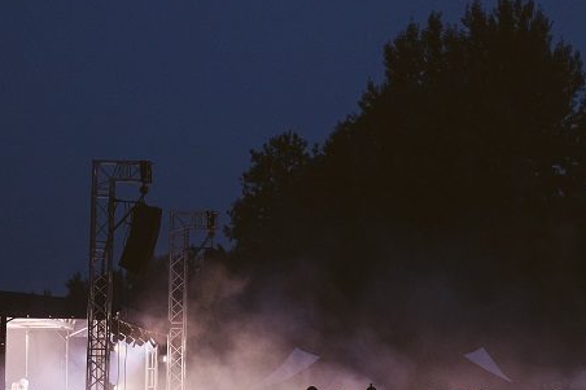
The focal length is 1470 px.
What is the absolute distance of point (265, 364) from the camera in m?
43.7

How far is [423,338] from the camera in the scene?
148ft

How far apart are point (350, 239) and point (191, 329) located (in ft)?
24.2

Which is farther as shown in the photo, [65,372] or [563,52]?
[563,52]

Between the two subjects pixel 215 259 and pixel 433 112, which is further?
pixel 215 259

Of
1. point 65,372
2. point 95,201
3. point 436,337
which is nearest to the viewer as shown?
point 95,201

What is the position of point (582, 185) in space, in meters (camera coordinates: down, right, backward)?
(-0.30, 9.70, -48.96)

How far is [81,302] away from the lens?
92.5 ft

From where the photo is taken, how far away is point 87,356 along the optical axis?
2453 cm

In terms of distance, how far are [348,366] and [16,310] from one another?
1953cm

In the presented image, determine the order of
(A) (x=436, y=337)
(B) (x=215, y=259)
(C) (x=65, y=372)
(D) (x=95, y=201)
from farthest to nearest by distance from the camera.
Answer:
(B) (x=215, y=259) → (A) (x=436, y=337) → (C) (x=65, y=372) → (D) (x=95, y=201)

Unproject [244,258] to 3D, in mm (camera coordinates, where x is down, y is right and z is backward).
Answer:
(2474, -1893, -57045)

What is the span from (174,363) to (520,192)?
772 inches

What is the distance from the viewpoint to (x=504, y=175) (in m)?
46.4

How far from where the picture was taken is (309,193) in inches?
1955

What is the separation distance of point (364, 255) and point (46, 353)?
15.5 m

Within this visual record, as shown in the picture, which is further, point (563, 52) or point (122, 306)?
point (563, 52)

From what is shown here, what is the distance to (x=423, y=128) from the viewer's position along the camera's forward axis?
47.3 meters

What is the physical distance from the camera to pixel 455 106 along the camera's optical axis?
4775cm

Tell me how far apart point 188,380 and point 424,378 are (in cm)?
913

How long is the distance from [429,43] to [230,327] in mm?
12789

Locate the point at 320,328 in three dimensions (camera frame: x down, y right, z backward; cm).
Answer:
(419, 88, -4590)

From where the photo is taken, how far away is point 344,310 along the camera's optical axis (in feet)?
152
